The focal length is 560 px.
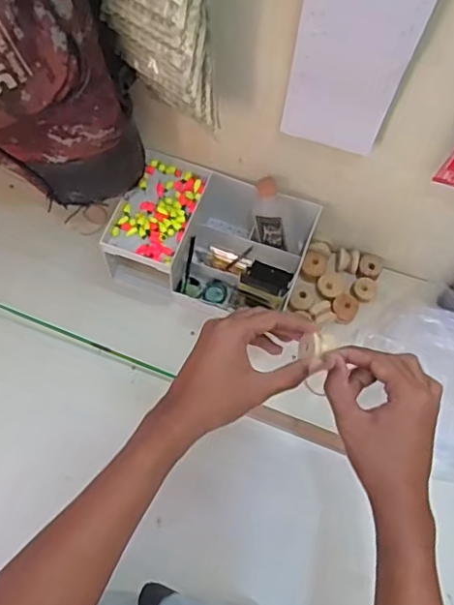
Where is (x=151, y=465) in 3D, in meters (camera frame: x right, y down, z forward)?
(-0.056, 0.120, 0.414)

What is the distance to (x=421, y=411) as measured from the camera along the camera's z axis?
415 millimetres

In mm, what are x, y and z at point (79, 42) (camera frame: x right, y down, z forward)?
(-117, -206, 444)

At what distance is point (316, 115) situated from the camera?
21.66 inches

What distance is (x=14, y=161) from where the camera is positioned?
0.58 meters

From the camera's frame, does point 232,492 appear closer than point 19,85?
No

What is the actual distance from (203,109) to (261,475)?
401mm

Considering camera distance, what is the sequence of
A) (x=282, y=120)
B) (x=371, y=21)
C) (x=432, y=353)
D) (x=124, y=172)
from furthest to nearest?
1. (x=432, y=353)
2. (x=124, y=172)
3. (x=282, y=120)
4. (x=371, y=21)

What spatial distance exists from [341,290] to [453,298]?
142mm

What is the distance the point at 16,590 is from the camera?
14.21 inches

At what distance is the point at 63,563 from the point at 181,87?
0.39 metres

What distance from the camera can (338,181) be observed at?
0.65 m

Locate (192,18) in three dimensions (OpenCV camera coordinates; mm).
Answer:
(-27, -214, 426)

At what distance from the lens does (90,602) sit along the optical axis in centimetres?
38.7

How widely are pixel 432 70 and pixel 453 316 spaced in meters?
0.34

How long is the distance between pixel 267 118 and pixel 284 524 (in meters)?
0.44

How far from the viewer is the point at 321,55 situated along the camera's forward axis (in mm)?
482

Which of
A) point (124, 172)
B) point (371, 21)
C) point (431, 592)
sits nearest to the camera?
point (431, 592)

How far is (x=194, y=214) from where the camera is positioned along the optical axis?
2.193ft

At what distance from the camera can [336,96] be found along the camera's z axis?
0.52 m

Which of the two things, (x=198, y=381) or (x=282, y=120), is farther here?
(x=282, y=120)

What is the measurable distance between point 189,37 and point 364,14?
5.29 inches

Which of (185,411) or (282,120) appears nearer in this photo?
(185,411)
